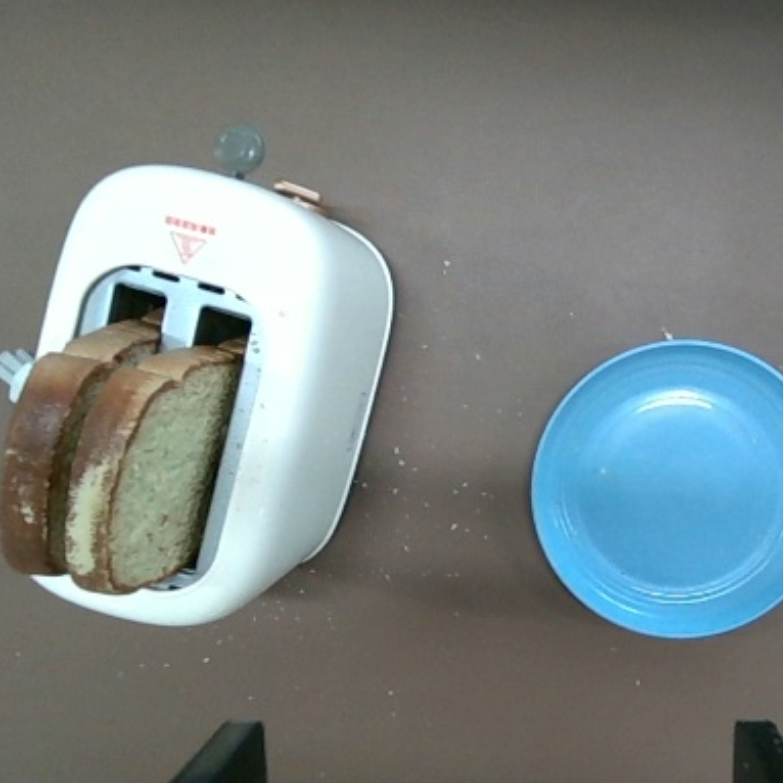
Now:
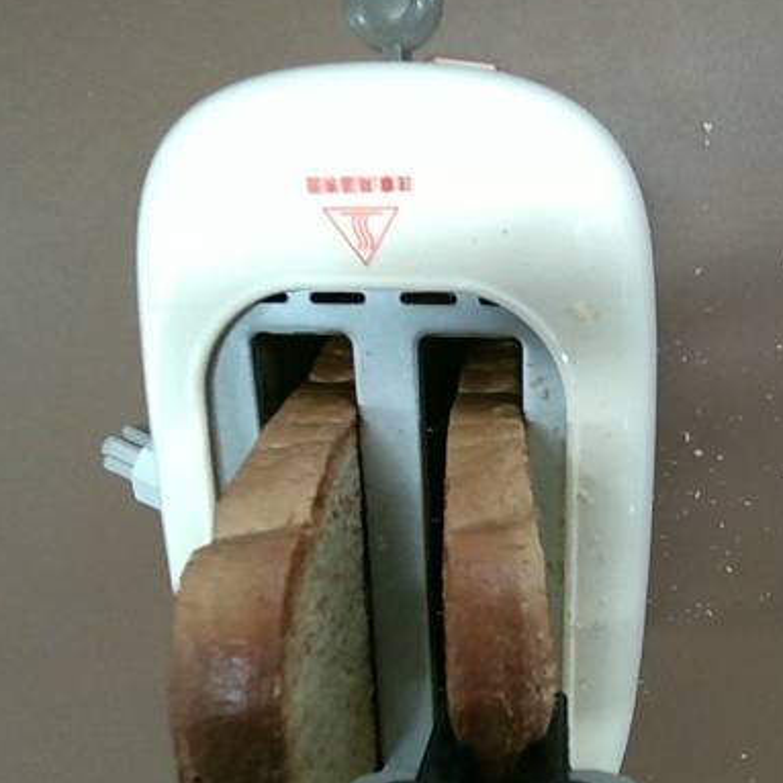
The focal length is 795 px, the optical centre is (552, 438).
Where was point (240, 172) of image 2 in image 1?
[134, 204]
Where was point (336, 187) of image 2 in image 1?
[179, 223]
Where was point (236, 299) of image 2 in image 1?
[113, 263]
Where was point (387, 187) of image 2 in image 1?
[203, 230]
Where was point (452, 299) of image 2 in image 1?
[223, 292]
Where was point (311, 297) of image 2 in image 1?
[152, 272]
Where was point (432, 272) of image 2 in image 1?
[215, 275]
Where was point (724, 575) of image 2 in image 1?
[403, 552]
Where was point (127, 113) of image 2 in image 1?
[92, 155]
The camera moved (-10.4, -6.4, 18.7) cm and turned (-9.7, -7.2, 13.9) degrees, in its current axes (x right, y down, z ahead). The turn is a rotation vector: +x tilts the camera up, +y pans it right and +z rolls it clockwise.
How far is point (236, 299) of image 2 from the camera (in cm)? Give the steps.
In image 1: (113, 263)
Lens distortion: small
Corrected for the turn = (113, 263) rotated by (9.7, 7.2, -13.9) degrees = (177, 231)
Shift in y = 231 - 299 = -68 px
Pixels from centre = 231 - 438 = -207 px
Depth = (focal length × move down - pixels from centre × move ahead) / shift = (795 × (-6.4) - (-207) × 18.7) / (-68) = (-5088 - (-3870.9)) / (-68) = -1217.1 / (-68) = 17.9 cm
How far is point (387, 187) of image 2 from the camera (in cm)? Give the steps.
In image 1: (203, 230)
Lens distortion: small
Corrected for the turn = (203, 230) rotated by (9.7, 7.2, -13.9) degrees = (247, 175)
Shift in x = 247 - 387 = -140 px
Pixels from centre = 247 - 552 = -305 px
Depth = (focal length × move right - pixels from centre × move ahead) / shift = (795 × (-10.4) - (-305) × 18.7) / (-140) = (-8268 - (-5703.5)) / (-140) = -2564.5 / (-140) = 18.3 cm
